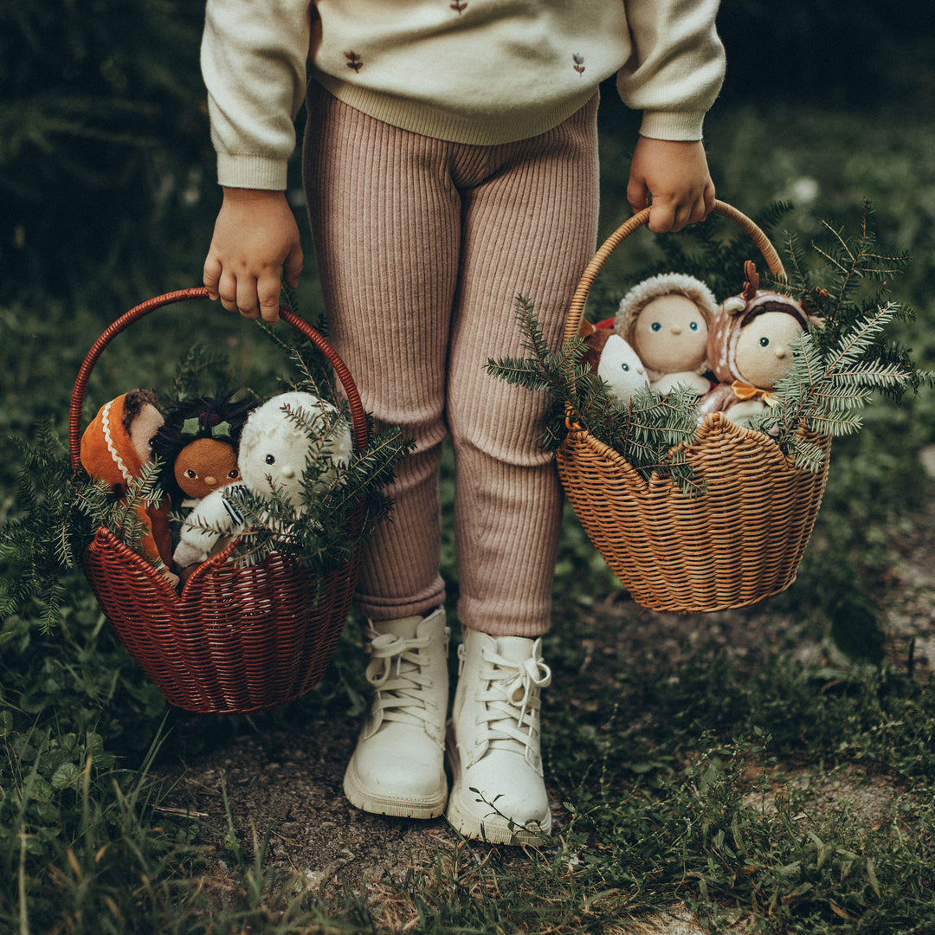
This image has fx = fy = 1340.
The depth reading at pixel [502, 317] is 87.8 centimeters.
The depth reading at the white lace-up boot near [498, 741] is 90.0 centimeters.
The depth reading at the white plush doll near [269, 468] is 80.8 centimeters.
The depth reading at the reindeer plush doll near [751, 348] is 88.5 centimeters.
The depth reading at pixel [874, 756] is 90.7 centimeters.
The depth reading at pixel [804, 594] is 112.2 centimeters.
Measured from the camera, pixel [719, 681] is 100.3 centimeters away.
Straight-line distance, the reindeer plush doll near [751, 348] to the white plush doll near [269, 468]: 32.7 centimeters.
